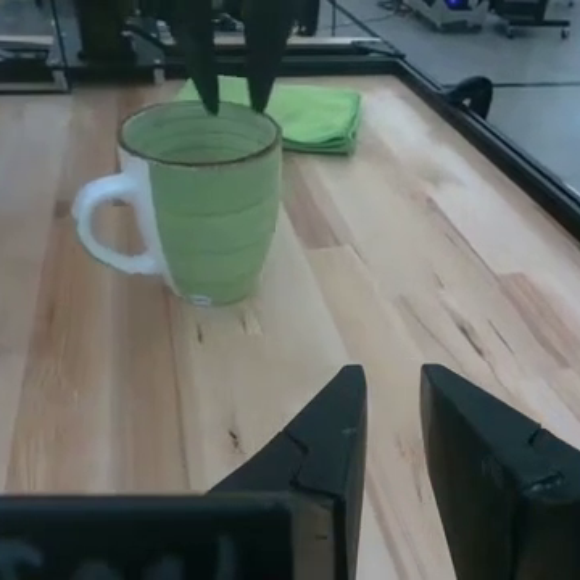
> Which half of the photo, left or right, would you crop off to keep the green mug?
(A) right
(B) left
A
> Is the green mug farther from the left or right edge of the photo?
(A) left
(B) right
B
